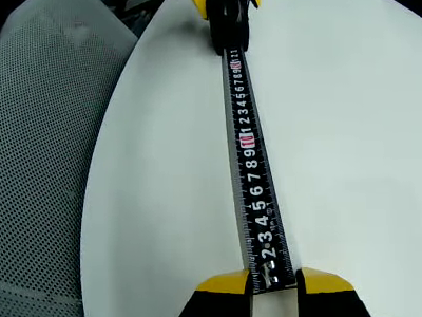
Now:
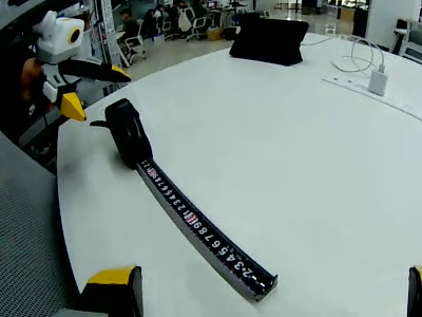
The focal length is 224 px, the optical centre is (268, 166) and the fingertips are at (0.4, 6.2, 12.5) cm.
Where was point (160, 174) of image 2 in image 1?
[243, 72]
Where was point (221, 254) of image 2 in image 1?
[253, 208]
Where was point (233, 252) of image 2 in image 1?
[270, 214]
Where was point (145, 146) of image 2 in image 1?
[241, 34]
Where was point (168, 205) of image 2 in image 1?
[230, 111]
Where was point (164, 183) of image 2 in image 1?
[241, 82]
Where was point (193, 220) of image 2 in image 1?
[249, 143]
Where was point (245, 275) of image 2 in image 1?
[263, 254]
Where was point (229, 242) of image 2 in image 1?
[273, 198]
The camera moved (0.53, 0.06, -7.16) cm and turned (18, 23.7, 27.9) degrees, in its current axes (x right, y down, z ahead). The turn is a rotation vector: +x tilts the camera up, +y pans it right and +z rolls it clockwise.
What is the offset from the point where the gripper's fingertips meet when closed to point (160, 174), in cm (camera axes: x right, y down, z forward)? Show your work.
Match in image 1: (243, 72)
Lens distortion: too large to triangulate
Depth by eye ≈ 25.4 cm
Right of the camera ≈ -13.2 cm
Down from the camera ≈ 1.0 cm
Offset = (right, down, depth) − fingertips = (-13.2, 1.0, 25.4) − (0.4, 6.2, 12.5) = (-13.6, -5.2, 12.9) cm
Is that point where the fingertips would close? no
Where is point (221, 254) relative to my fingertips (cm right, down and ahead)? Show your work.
Match in image 1: (253, 208)
Lens distortion: too large to triangulate
Depth by eye ≈ 17.9 cm
Right of the camera ≈ -4.0 cm
Down from the camera ≈ 7.5 cm
Offset = (right, down, depth) − fingertips = (-4.0, 7.5, 17.9) − (0.4, 6.2, 12.5) = (-4.4, 1.3, 5.4) cm
Is that point where the fingertips would close? no
